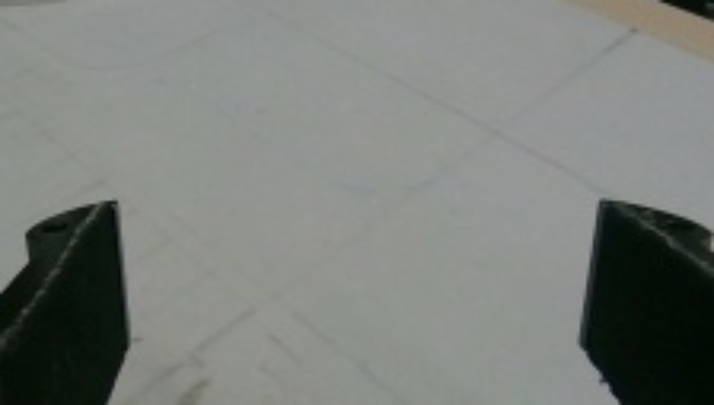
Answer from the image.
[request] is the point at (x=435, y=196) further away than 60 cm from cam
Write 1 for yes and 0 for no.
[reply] 0
